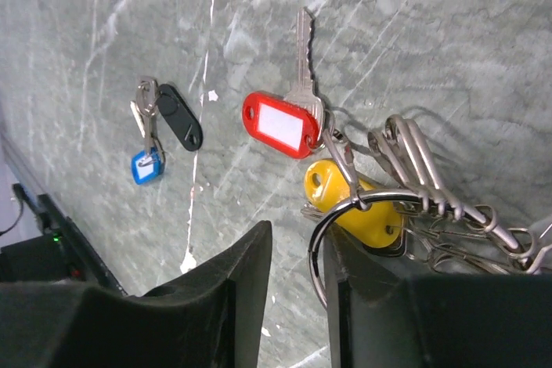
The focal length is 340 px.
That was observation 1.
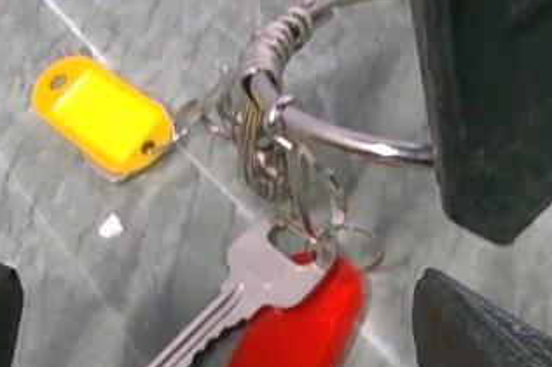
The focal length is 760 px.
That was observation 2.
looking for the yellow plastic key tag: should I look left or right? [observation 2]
left
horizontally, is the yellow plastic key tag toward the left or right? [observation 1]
right
